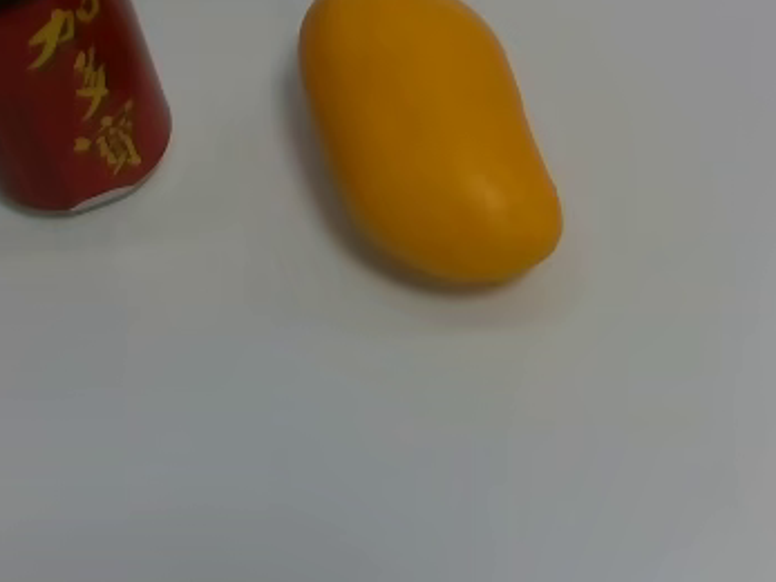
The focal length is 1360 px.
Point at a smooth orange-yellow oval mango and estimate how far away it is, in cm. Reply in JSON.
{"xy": [423, 128], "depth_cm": 40.0}
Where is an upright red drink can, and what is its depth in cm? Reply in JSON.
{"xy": [23, 23], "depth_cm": 38.2}
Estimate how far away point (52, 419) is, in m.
0.400
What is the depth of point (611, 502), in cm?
37.6
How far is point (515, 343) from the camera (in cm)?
41.0
